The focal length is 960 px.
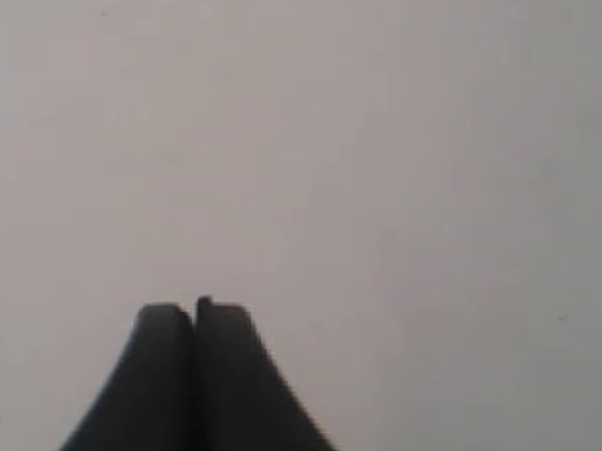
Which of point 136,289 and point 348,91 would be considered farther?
point 348,91

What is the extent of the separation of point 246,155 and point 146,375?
18.0cm

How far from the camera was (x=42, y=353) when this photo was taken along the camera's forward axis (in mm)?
237

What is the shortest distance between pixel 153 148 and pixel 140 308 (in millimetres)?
53

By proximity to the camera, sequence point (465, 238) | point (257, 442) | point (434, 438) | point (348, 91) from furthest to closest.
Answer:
point (348, 91) → point (465, 238) → point (434, 438) → point (257, 442)

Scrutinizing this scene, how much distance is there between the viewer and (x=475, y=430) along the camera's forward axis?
22.9 cm

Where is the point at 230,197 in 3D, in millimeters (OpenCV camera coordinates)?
(-19, -8, 266)

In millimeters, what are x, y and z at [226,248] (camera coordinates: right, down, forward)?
(-20, 6, 256)

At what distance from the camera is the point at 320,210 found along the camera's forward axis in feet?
0.86

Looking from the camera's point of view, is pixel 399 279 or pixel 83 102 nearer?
pixel 399 279

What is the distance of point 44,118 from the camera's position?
28.2 cm

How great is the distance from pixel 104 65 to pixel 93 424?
222mm

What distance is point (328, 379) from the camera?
0.23 metres

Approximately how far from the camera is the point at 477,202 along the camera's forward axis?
0.27 meters

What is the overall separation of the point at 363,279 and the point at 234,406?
0.16 metres

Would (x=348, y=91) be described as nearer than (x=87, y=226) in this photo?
No

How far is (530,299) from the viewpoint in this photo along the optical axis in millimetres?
249

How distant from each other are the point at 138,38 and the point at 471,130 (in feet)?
0.35

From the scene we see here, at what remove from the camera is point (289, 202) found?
26.5cm

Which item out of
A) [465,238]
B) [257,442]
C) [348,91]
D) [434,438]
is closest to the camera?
[257,442]

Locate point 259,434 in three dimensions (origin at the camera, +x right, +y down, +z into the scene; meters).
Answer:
(-0.004, 0.018, 0.088)

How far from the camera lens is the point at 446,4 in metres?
0.31

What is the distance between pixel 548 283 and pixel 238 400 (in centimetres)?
17.1
